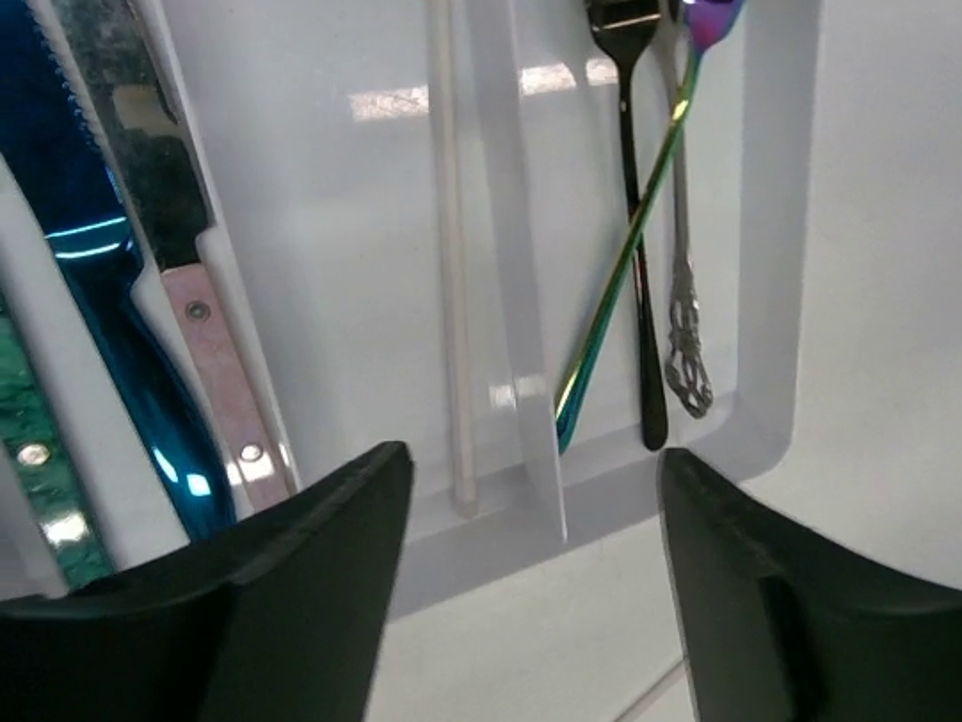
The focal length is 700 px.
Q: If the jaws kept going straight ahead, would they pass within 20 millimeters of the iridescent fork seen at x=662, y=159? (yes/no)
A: No
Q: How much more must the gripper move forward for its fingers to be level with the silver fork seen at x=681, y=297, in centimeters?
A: 10.7 centimeters
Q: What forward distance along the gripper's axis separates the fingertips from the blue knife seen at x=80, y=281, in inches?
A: 1.9 inches
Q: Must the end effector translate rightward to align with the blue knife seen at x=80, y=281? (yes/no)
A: No
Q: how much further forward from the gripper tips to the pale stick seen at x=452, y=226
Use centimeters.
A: 9.4 centimeters
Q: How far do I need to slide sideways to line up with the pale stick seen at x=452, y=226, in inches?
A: Left 1.2 inches
